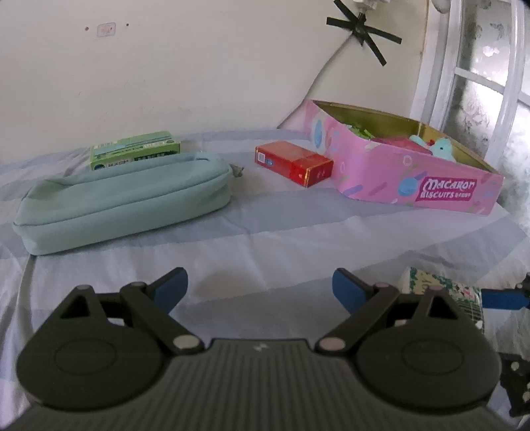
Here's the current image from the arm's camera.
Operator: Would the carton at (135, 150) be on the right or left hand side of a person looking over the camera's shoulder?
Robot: Left.
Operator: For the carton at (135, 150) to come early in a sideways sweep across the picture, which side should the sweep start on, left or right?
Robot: Left.
